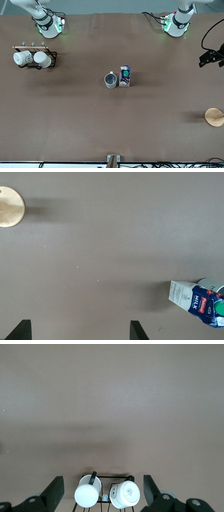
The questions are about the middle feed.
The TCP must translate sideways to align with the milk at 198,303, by 310 millimeters right.
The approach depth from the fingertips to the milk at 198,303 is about 308 millimeters.
